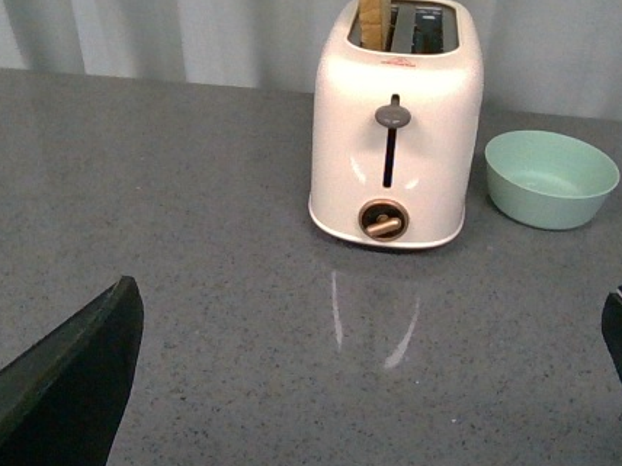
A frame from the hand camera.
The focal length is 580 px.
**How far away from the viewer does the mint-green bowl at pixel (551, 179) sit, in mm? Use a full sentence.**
Measured from the camera, the mint-green bowl at pixel (551, 179) is 585 mm away.

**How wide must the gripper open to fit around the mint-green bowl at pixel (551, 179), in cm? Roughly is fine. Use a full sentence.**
To grasp the mint-green bowl at pixel (551, 179), the gripper must open about 12 cm.

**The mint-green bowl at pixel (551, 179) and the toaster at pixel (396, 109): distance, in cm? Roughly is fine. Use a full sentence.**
From the mint-green bowl at pixel (551, 179) to the toaster at pixel (396, 109) it is 27 cm.

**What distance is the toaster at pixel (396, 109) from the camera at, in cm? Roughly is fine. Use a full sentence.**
Relative to the camera, the toaster at pixel (396, 109) sits at a depth of 39 cm.

